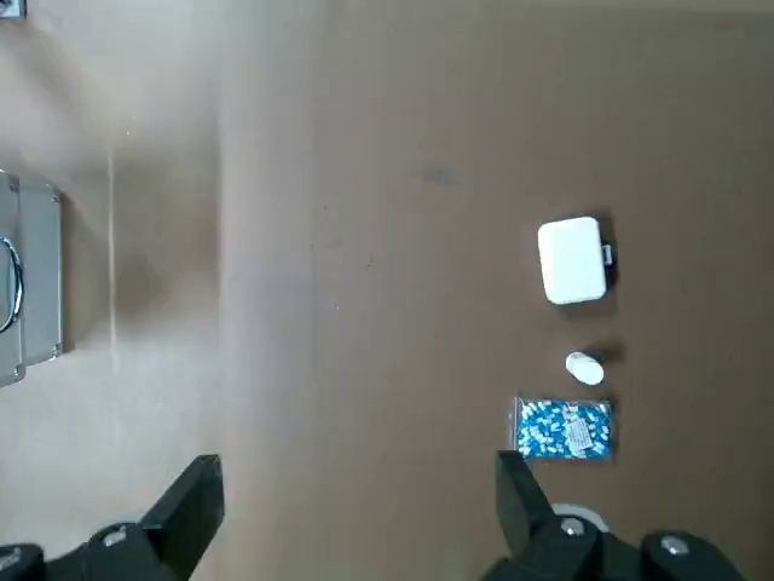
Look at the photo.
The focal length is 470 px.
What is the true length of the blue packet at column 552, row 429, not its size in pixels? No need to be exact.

13 centimeters

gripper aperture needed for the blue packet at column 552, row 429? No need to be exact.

8 centimeters

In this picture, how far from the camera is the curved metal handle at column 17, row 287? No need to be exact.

56 centimeters

